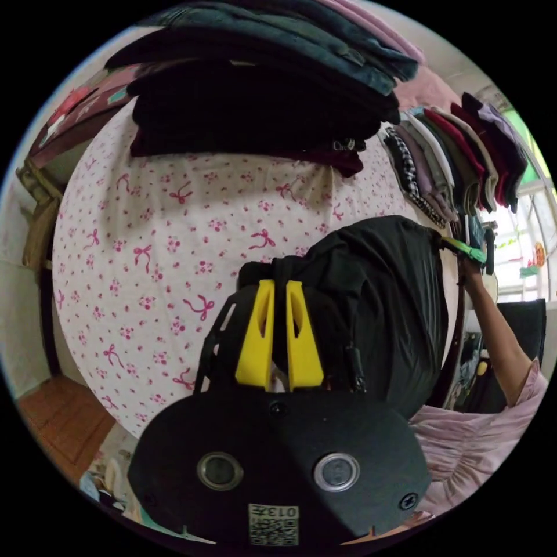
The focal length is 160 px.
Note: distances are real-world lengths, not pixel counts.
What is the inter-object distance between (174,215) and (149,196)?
5.6cm

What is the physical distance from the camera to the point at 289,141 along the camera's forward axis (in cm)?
20.3

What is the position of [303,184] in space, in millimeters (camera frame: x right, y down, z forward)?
(40, -169, 252)

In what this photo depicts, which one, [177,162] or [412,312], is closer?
[177,162]

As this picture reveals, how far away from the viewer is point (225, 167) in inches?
8.18

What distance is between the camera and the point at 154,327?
0.165 m

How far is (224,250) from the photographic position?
0.666 feet

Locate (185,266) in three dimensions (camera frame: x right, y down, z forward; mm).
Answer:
(-119, -21, 185)

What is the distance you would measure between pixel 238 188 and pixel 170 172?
112mm

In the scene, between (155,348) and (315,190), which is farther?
(315,190)

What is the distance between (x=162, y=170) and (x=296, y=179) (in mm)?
218

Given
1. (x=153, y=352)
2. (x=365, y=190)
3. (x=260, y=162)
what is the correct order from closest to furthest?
(x=153, y=352) < (x=260, y=162) < (x=365, y=190)

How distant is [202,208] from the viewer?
0.195 meters

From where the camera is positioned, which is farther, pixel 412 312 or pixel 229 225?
pixel 412 312

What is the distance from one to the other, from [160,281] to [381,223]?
417mm

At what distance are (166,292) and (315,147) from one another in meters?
0.322

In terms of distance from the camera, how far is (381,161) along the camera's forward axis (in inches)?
14.47

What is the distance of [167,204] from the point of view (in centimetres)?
17.8

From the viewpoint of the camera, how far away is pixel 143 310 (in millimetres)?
162

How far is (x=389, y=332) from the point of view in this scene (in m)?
0.292

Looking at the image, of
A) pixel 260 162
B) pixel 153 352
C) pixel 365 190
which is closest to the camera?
pixel 153 352

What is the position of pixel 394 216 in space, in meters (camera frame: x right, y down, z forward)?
(0.285, -0.165, 0.332)

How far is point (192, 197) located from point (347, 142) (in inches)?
11.02
